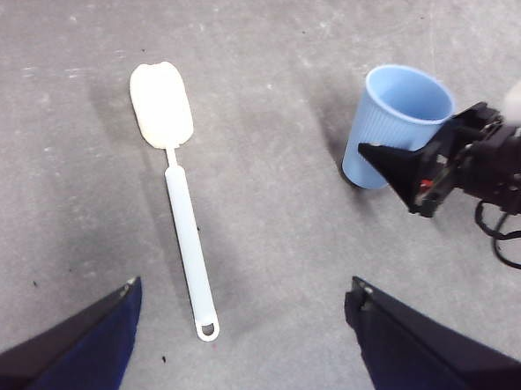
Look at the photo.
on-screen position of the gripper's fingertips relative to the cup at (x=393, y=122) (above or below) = below
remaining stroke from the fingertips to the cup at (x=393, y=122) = 261 mm
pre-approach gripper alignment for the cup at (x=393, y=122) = 132 mm right, then 19 mm up
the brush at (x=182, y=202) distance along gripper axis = 250 mm
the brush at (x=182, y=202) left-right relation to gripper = left
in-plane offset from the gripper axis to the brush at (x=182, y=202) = 61 mm left, then 53 mm down
